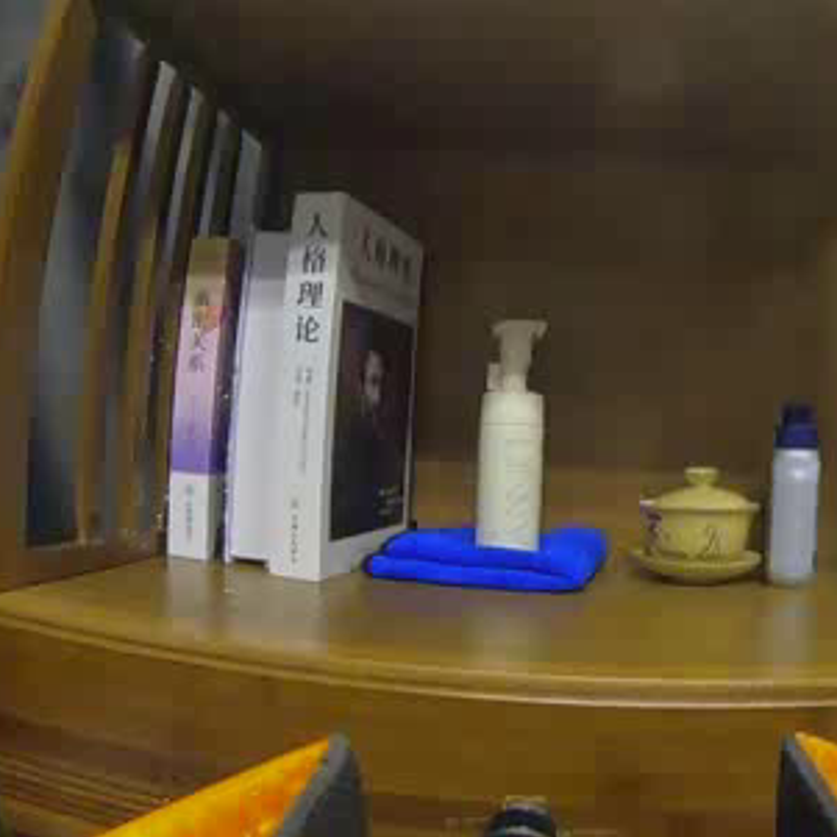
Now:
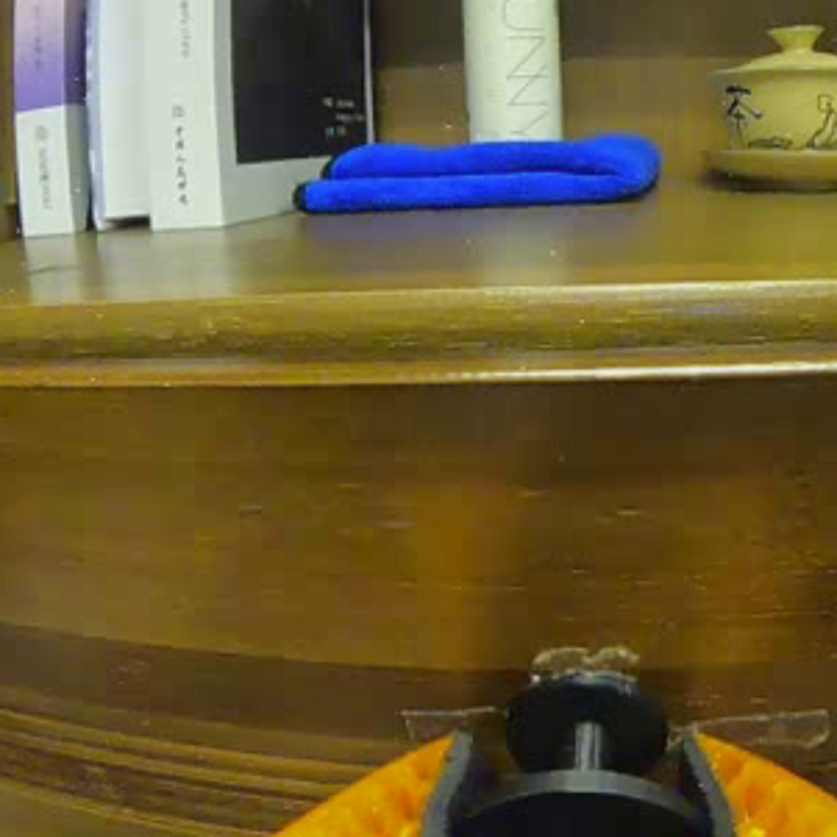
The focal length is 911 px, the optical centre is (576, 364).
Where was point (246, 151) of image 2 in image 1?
[334, 532]
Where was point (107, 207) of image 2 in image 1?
[233, 549]
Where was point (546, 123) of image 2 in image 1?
[527, 531]
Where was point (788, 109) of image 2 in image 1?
[686, 535]
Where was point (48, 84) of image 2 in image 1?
[197, 457]
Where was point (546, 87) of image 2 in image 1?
[530, 506]
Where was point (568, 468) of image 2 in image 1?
[521, 755]
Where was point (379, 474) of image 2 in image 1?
[441, 751]
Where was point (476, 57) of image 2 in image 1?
[486, 480]
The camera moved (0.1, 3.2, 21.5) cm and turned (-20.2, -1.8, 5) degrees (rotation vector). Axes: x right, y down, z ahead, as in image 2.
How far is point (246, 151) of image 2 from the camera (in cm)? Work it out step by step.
In image 1: (334, 532)
Lens distortion: too large to triangulate
Depth ≈ 33.3 cm
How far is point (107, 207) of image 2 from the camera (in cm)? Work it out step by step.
In image 1: (233, 549)
Lens distortion: too large to triangulate
Depth ≈ 34.2 cm
